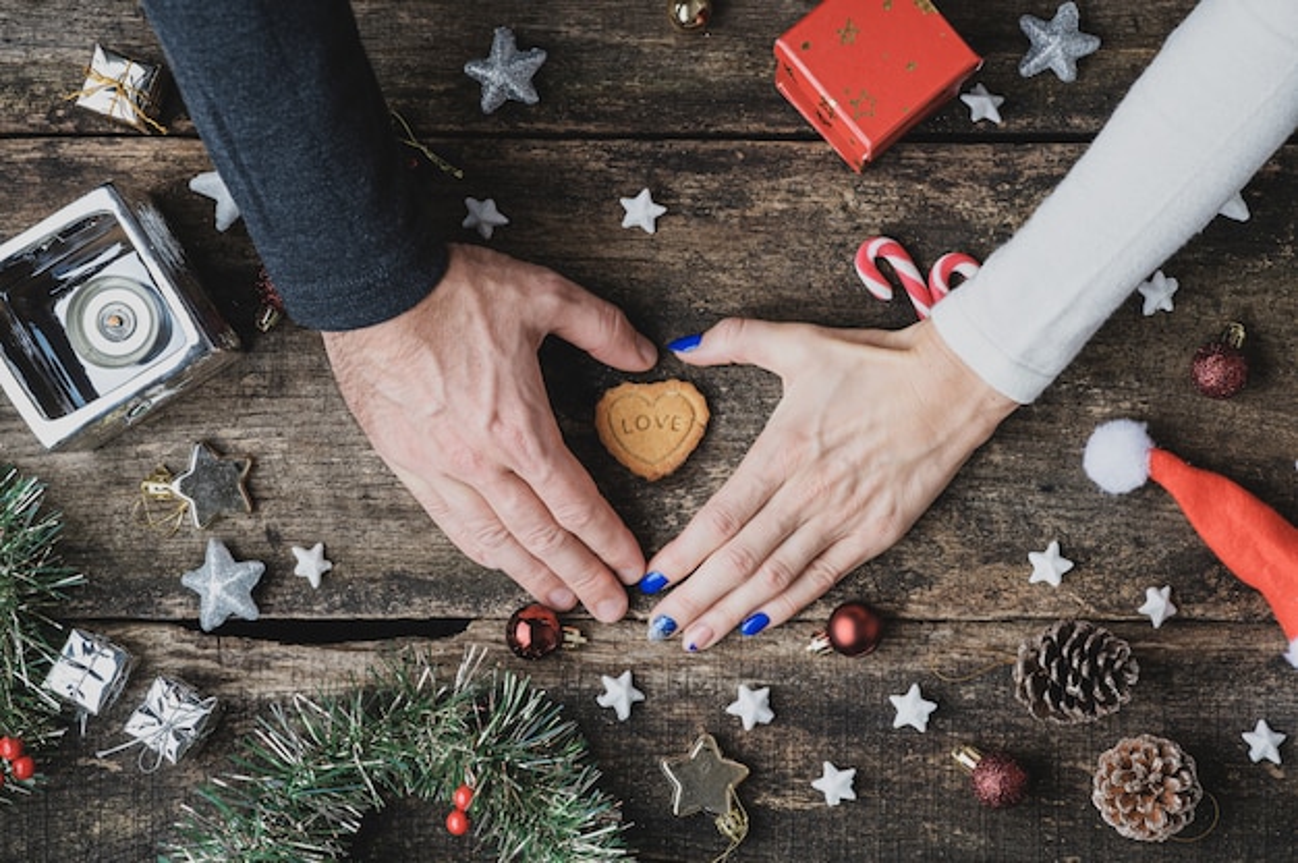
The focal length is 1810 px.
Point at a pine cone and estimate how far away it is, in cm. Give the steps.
Pixel: (1075, 673)
Edges: (1014, 679), (1139, 666)
Apparent size = sqrt((1139 - 1014)**2 + (679 - 666)**2) = 126 px
Physical size ~ 5.6 cm
Depth = focal length * physical size / apparent size = 1810 * 5.6 / 126 = 80.4 cm
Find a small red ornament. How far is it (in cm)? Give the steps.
Pixel: (1222, 364)
Edges: (1209, 397), (1238, 324)
Apparent size = sqrt((1238 - 1209)**2 + (397 - 324)**2) = 79 px
Physical size ~ 3.5 cm
Depth = focal length * physical size / apparent size = 1810 * 3.5 / 79 = 80.2 cm
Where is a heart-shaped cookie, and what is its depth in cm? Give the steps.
Pixel: (652, 426)
Edges: (598, 430), (708, 415)
Apparent size = sqrt((708 - 598)**2 + (430 - 415)**2) = 111 px
Physical size ~ 5.2 cm
Depth = focal length * physical size / apparent size = 1810 * 5.2 / 111 = 84.8 cm
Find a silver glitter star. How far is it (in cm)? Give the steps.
Pixel: (224, 586)
Edges: (218, 625), (224, 544)
Apparent size = sqrt((224 - 218)**2 + (625 - 544)**2) = 81 px
Physical size ~ 3.8 cm
Depth = focal length * physical size / apparent size = 1810 * 3.8 / 81 = 84.9 cm
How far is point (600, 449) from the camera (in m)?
0.850
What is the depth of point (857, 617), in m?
0.828
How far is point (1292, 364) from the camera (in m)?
0.844
